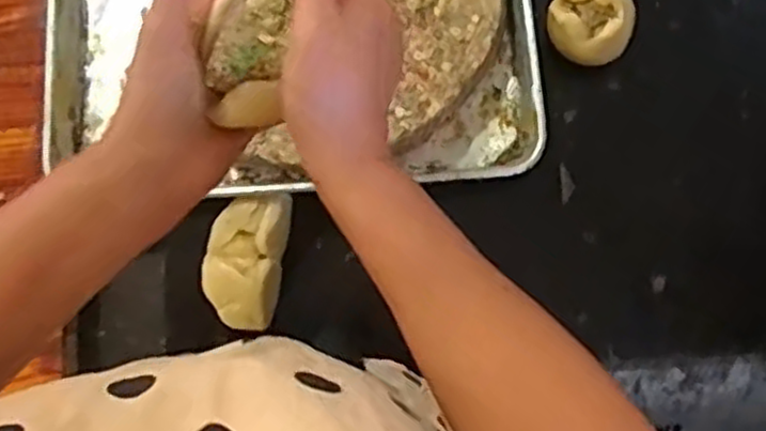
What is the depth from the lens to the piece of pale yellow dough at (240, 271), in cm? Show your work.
Edge pixels: (257, 195), (235, 331)
Real size across the line of sight ~ 11.0 cm
Apparent size = sqrt((257 - 235)**2 + (331 - 195)**2) = 138 px
Focal length ~ 770 px
Depth = focal length * real size / apparent size = 770 * 11.0 / 138 = 61.4 cm
